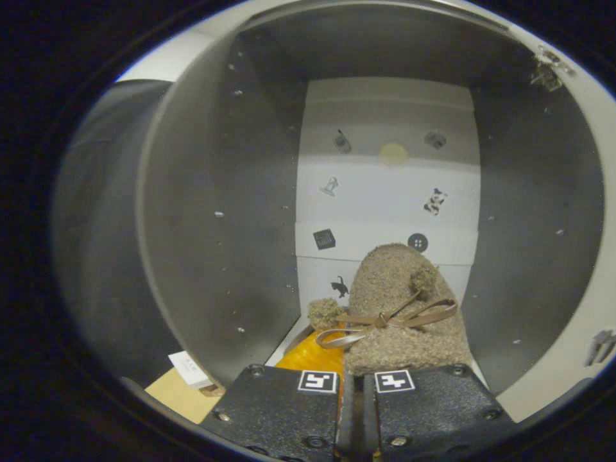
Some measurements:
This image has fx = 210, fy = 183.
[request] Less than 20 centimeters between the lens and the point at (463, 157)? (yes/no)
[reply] no
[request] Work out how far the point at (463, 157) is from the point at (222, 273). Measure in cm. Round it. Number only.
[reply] 42
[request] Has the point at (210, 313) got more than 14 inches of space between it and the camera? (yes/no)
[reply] no
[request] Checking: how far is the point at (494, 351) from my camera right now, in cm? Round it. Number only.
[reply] 15
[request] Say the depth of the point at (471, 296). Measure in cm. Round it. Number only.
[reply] 27
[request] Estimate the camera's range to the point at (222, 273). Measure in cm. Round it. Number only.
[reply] 21
